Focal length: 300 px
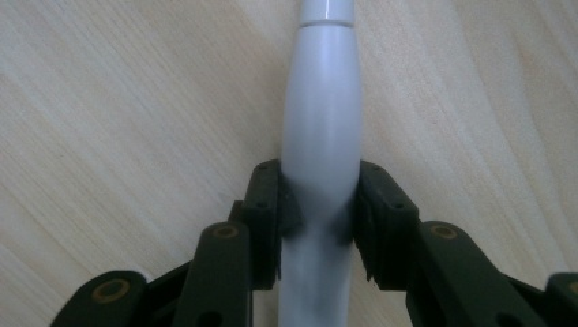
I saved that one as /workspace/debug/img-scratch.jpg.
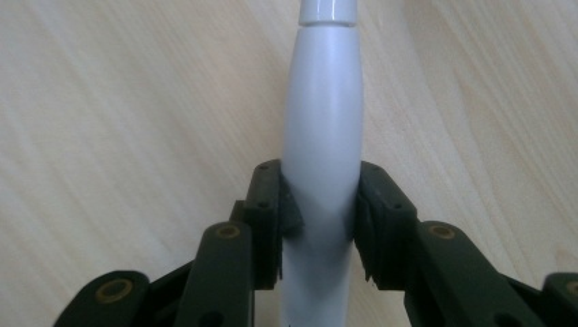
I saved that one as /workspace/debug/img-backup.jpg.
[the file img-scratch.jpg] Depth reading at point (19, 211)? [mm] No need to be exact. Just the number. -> 124
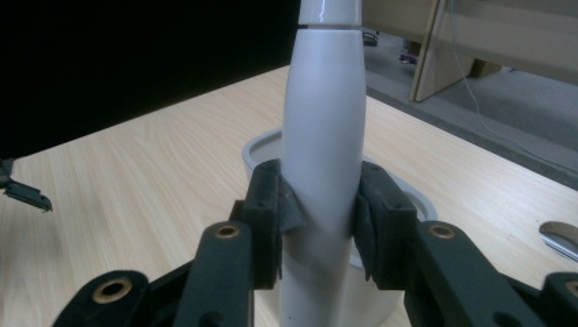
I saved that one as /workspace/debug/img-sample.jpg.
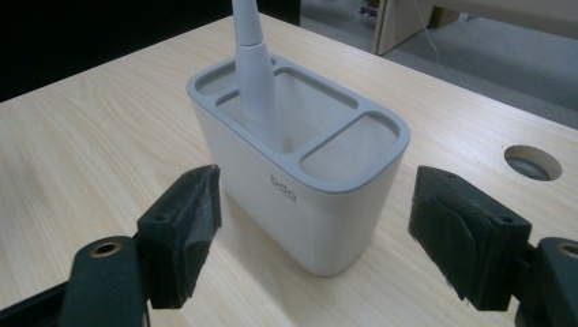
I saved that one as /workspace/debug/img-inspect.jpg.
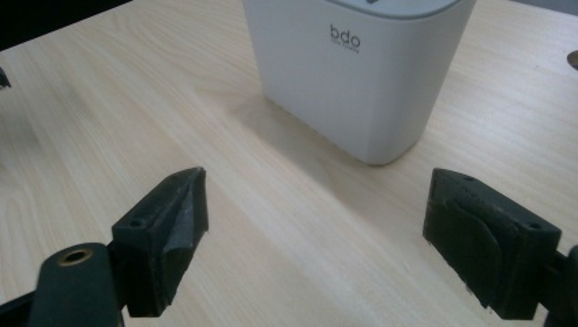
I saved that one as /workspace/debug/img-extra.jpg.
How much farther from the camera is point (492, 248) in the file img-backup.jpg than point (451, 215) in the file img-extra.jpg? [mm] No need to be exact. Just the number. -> 69
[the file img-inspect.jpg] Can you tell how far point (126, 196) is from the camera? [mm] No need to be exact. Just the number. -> 283
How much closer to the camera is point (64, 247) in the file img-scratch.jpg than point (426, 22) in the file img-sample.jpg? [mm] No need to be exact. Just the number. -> 1383
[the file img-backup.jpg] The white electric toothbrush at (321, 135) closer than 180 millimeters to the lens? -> yes
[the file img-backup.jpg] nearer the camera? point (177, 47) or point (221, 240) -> point (221, 240)
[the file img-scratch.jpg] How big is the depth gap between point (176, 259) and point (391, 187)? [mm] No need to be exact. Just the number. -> 47
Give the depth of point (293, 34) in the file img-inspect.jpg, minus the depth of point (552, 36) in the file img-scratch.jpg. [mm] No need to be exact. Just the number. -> 404
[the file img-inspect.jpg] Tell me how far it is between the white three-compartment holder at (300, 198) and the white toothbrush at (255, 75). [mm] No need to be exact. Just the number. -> 76
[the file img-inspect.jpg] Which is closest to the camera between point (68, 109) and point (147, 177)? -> point (147, 177)
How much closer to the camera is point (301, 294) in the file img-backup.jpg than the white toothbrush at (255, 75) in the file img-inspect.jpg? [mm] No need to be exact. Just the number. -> 78
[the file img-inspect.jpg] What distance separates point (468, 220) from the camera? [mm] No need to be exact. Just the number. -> 73
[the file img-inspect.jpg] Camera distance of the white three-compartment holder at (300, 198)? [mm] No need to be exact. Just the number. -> 155
